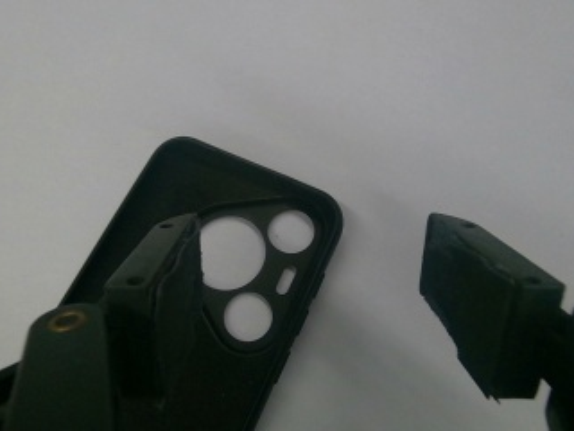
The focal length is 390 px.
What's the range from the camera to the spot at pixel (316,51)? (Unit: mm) 181 mm.
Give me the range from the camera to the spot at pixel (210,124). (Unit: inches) 6.6 in.
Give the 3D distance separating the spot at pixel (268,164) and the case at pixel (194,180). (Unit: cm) 3.1 cm.
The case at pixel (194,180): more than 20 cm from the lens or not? No.
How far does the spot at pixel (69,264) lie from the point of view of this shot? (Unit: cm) 14.8 cm.
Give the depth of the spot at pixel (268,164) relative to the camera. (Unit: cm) 16.1 cm.
